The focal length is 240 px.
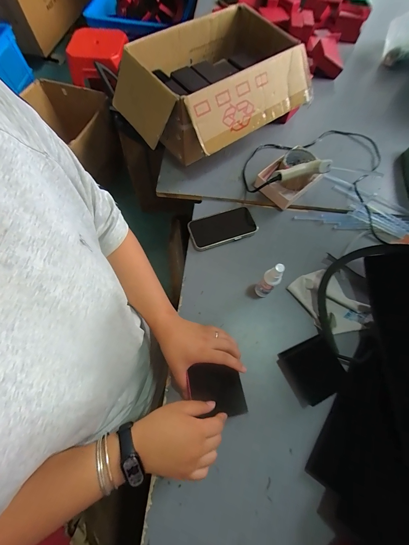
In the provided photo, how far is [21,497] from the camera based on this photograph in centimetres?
25.7

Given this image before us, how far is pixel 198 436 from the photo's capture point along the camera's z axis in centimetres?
30.8

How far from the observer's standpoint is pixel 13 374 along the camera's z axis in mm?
187

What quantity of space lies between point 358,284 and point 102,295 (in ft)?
1.655

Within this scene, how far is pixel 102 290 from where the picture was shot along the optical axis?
0.811 feet

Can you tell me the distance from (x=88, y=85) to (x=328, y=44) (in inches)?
54.51

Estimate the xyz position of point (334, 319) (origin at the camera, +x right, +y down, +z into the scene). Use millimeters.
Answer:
(254, 91, 465)

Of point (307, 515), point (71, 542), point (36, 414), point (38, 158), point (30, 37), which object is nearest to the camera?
point (36, 414)

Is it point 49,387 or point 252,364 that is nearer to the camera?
point 49,387

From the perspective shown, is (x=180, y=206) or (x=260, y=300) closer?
(x=260, y=300)

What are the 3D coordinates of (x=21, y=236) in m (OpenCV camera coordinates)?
(-0.151, -0.030, 0.197)

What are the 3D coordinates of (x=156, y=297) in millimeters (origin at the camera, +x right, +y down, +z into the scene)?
(-80, 41, 400)

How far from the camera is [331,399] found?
392 millimetres

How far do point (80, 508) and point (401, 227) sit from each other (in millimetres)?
777

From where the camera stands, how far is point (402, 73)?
84.7 cm

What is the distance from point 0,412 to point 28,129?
23.6 cm

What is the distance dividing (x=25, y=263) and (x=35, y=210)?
47 mm

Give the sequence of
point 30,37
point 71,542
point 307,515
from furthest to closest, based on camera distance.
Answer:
point 30,37 > point 71,542 > point 307,515

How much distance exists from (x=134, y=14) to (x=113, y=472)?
225.6 cm

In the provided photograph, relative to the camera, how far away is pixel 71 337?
0.222 m

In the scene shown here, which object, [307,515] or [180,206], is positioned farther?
[180,206]

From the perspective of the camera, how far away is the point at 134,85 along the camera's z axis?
1.718 feet

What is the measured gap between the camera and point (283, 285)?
0.495 meters
